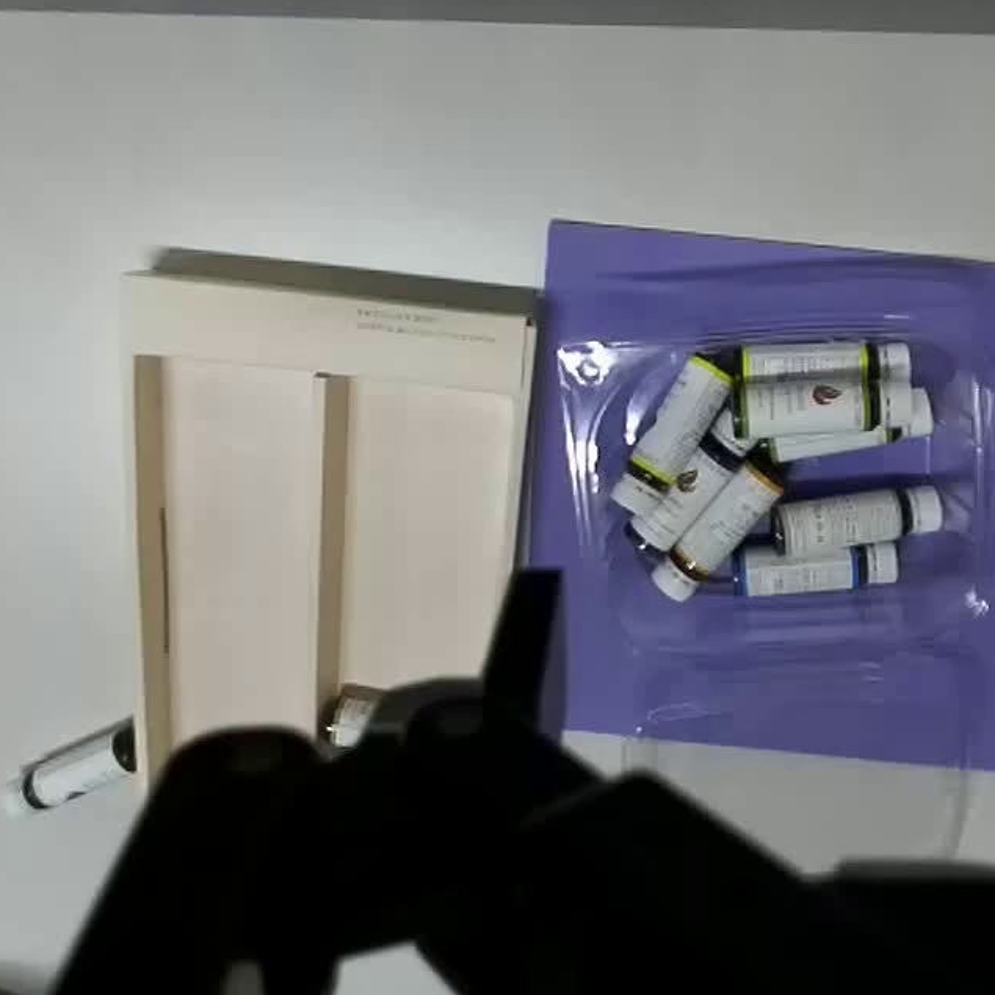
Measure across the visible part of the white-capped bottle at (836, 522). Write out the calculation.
Actual span ≈ 8.1 cm
Opposite edges: (772, 532), (941, 507)
Apparent span = √((941 - 772)² + (532 - 507)²) = 171 px
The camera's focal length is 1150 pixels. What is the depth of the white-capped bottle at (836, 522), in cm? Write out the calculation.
Depth = focal length × actual span / apparent span = 1150 × 8.1 / 171 = 54.5 cm
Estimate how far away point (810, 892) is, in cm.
8.6
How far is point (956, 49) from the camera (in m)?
0.49
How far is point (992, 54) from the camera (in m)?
0.50
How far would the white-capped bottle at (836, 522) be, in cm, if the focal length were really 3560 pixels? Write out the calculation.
Depth = focal length × actual span / apparent span = 3560 × 8.1 / 171 = 168.6 cm
